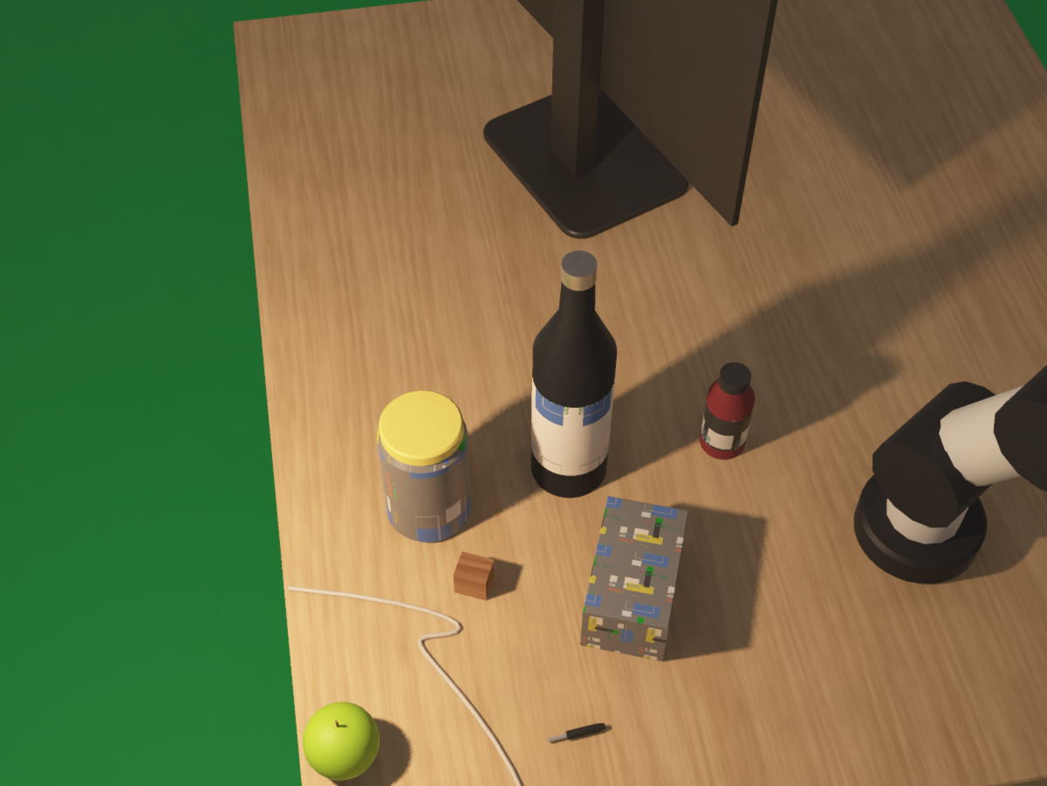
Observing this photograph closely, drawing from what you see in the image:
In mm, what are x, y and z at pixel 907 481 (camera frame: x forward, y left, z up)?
(1273, -340, -78)

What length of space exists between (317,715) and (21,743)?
1175 mm

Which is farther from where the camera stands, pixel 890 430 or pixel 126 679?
pixel 126 679

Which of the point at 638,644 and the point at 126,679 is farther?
the point at 126,679

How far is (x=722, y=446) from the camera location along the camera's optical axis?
1.428 m

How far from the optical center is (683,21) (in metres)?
1.369

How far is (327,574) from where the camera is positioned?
53.74 inches

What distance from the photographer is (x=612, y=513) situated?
133.0cm

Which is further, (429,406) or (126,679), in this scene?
(126,679)

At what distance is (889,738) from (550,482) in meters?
0.391

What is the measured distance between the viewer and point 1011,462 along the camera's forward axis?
3.782 ft

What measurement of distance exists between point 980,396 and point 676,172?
0.530m

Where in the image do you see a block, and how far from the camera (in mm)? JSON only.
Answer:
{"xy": [474, 575], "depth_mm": 1327}

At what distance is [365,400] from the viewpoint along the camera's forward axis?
1.488m

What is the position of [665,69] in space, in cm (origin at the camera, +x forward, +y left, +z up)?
(143.7, -14.2, 32.3)

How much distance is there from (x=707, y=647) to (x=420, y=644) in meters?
0.263

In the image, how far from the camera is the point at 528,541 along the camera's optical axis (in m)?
1.388

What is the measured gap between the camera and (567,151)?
1.659 meters
